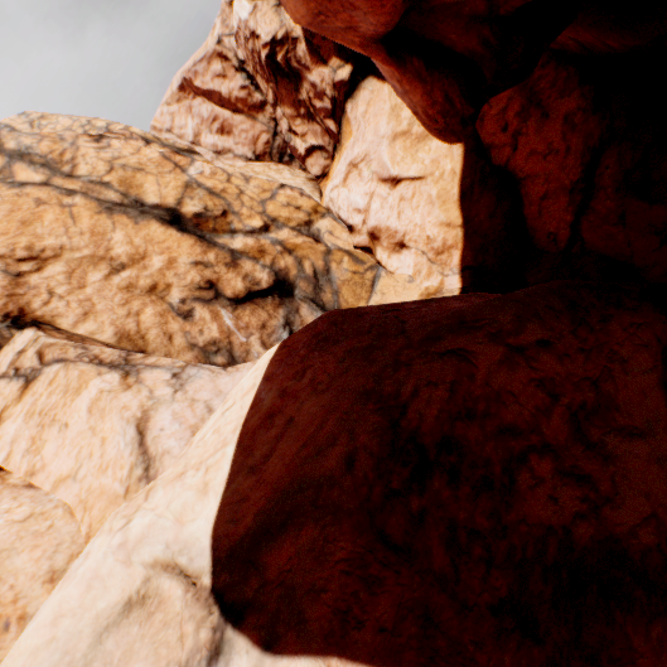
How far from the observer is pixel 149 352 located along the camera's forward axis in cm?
1319

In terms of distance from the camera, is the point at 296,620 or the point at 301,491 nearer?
the point at 296,620

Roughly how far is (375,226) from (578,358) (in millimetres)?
16582

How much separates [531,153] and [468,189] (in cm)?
263

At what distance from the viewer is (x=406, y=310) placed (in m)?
2.83

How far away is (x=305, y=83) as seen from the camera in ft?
65.2

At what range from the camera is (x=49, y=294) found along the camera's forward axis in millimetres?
12832

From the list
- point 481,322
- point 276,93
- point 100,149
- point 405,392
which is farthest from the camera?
point 276,93

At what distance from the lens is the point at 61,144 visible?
1622 cm

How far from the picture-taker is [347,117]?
62.1ft

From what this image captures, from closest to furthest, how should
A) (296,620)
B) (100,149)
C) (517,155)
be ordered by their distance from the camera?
(296,620), (517,155), (100,149)

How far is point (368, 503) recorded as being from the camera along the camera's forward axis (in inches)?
73.2

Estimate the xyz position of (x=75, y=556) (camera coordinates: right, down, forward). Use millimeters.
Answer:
(-4474, 3841, 7254)

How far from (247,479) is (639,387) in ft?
7.89

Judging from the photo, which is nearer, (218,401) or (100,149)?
(218,401)

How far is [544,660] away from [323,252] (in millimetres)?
17194

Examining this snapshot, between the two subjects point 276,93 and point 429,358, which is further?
point 276,93

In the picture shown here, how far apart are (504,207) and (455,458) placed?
16128 mm

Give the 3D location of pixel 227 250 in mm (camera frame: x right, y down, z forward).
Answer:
(-4415, -3506, 16643)

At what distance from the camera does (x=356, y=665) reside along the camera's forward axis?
63.9 inches

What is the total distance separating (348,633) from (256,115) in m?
34.4

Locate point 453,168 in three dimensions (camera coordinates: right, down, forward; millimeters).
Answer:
(5008, -6920, 16427)

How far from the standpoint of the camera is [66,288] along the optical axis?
13.2 metres
